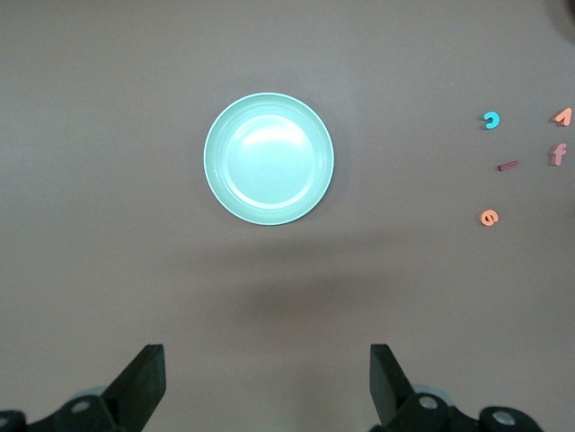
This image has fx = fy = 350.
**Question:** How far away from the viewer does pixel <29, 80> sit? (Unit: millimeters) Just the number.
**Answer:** 534

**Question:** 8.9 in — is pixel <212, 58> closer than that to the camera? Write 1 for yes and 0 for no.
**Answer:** 0

